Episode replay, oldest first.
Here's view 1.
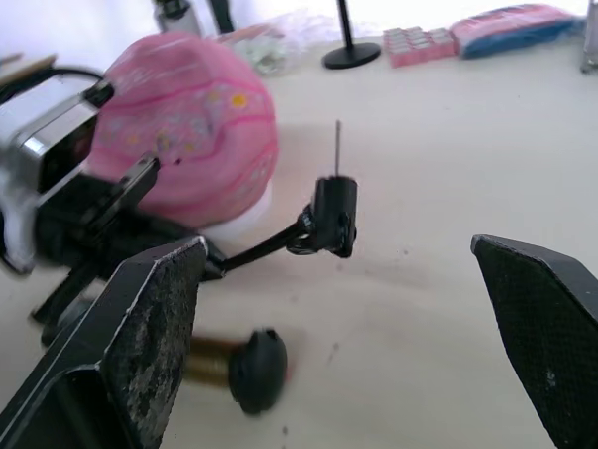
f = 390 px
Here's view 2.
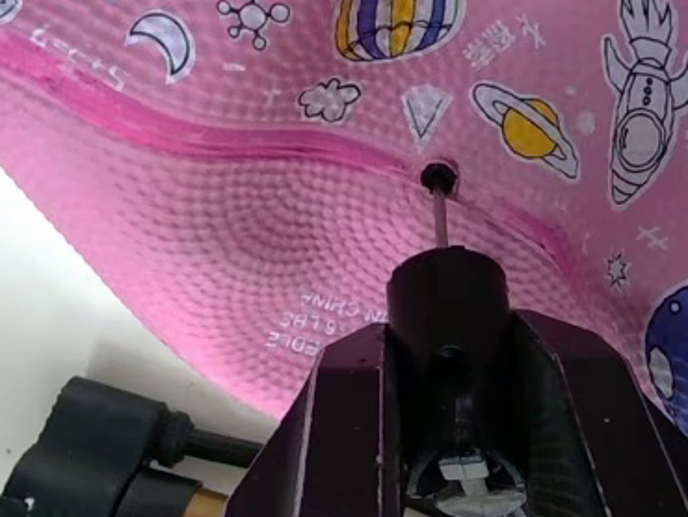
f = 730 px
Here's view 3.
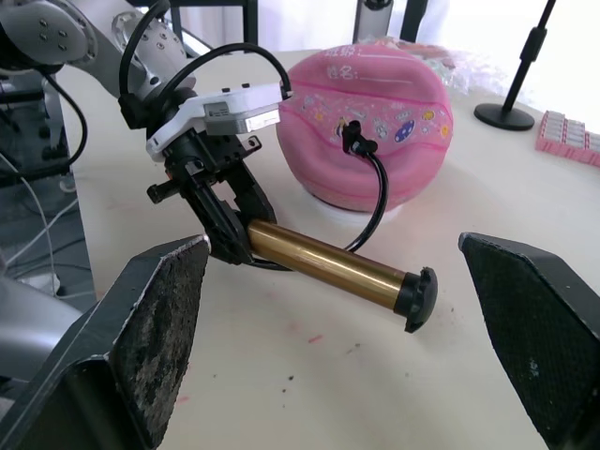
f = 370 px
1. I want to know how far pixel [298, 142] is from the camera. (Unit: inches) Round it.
around 13 in
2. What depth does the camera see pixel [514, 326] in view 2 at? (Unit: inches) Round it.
around 4 in
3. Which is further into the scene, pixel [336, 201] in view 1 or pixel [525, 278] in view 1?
pixel [336, 201] in view 1
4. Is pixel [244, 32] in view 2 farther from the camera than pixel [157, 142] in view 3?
no
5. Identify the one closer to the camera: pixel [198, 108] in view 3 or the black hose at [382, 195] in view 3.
pixel [198, 108] in view 3
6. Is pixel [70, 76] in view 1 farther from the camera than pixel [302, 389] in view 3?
no
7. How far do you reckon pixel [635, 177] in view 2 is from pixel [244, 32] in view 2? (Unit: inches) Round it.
around 2 in
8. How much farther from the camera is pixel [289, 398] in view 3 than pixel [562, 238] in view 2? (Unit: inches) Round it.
4 in
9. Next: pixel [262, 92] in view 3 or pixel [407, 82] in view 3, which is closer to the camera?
pixel [262, 92] in view 3
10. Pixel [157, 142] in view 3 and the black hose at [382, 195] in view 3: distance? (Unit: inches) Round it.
around 7 in
